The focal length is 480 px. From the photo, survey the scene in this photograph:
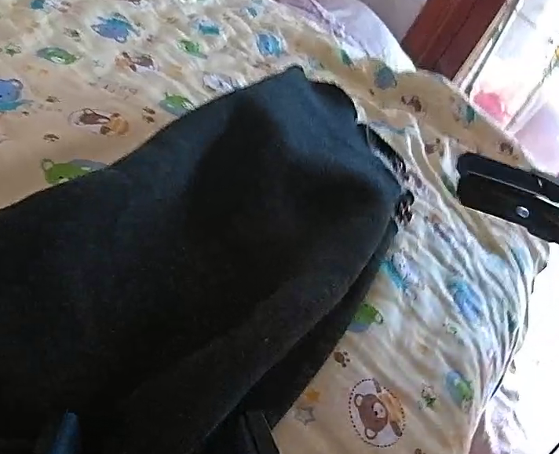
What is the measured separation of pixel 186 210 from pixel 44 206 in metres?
0.055

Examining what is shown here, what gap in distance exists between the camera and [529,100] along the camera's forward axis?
1.854 m

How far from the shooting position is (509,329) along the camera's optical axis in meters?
0.316

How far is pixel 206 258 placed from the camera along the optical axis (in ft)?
0.578

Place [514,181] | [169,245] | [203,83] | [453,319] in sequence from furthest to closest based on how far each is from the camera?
[203,83]
[453,319]
[514,181]
[169,245]

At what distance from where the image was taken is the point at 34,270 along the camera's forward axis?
13.6 cm

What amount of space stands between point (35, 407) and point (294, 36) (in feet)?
1.429

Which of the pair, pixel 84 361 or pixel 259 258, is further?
pixel 259 258

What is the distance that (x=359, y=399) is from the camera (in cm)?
19.1

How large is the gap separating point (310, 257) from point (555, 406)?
45.78 inches

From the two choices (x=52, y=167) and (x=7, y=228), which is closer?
(x=7, y=228)

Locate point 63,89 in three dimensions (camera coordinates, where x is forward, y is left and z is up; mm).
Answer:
(250, 118, 82)

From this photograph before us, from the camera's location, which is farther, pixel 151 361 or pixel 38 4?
pixel 38 4

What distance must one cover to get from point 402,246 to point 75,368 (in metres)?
0.206

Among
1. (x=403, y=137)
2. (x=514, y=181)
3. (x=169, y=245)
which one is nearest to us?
(x=169, y=245)

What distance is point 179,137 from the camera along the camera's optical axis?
0.208 m

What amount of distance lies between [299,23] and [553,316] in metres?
1.237

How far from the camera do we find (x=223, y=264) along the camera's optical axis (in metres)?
0.177

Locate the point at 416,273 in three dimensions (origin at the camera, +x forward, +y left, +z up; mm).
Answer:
(276, -81, -25)

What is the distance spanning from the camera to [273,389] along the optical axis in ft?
0.538

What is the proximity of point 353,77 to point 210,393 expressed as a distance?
16.33 inches

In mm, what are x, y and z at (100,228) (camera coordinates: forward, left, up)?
(158, 61, 0)

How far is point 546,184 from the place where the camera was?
22.8 cm
